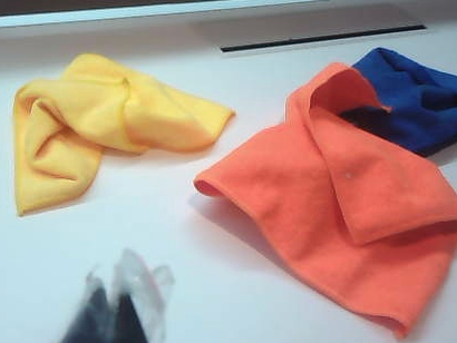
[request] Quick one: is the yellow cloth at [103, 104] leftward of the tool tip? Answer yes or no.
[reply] Yes
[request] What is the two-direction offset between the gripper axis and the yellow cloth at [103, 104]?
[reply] 0.052 metres to the left, then 0.169 metres down
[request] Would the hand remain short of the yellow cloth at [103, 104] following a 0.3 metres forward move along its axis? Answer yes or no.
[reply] Yes
